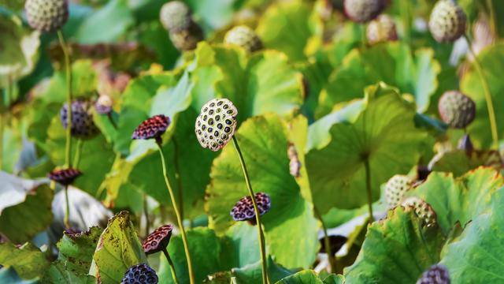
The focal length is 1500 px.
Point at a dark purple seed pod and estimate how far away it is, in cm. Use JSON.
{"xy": [248, 207], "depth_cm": 289.3}
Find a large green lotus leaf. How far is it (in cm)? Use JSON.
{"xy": [270, 181], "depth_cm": 343.6}
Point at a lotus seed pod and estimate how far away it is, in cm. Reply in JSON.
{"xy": [216, 124], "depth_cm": 271.4}
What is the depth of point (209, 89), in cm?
361.4
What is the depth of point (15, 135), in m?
4.379
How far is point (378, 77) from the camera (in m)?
4.111
